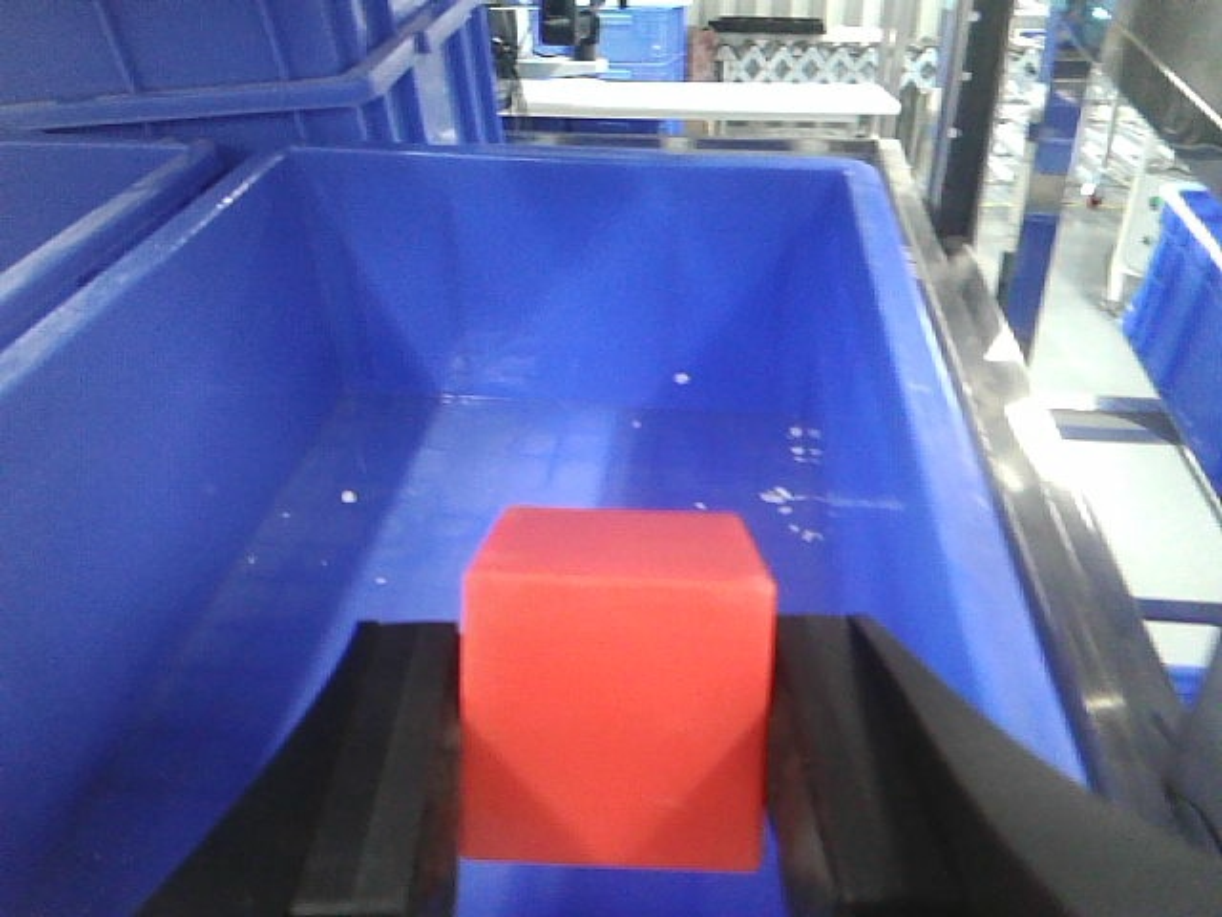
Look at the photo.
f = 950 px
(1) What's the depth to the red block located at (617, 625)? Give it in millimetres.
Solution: I'd say 103 mm.
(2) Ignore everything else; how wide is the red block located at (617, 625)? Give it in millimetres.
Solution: 34 mm, roughly.
